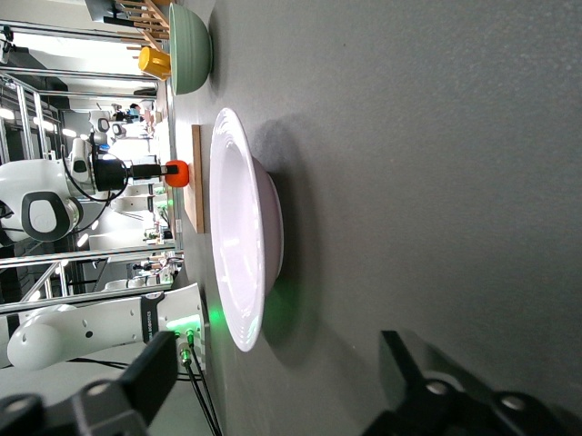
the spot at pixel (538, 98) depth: 10 cm
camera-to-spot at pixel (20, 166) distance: 86 cm
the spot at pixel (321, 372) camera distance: 24 cm
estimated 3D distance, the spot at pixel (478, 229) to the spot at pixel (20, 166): 106 cm
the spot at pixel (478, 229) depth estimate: 12 cm
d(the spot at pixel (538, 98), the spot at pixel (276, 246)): 19 cm
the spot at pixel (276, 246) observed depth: 26 cm
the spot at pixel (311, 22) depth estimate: 22 cm
